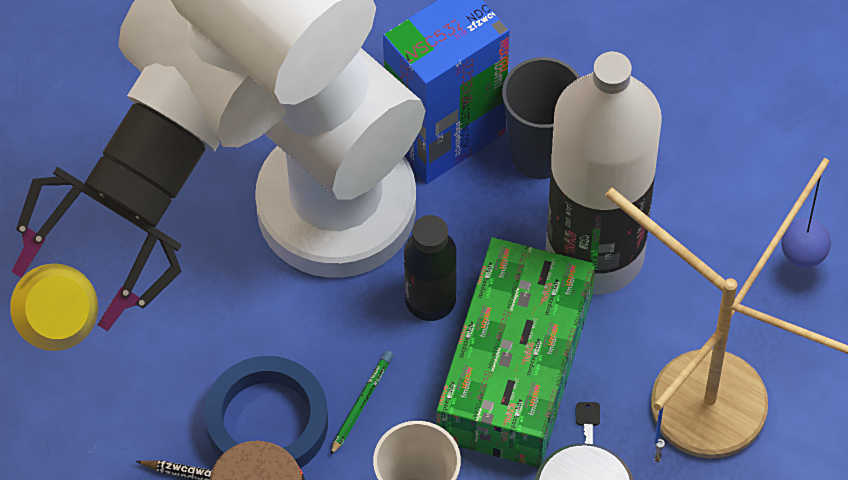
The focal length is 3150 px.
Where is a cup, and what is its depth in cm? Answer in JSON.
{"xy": [54, 307], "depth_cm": 246.1}
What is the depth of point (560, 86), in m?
2.774
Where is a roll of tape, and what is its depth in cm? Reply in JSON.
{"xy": [268, 374], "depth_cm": 271.1}
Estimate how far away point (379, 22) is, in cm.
289.8
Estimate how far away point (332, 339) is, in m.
2.745
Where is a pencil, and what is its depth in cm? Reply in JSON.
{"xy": [178, 469], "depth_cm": 267.6}
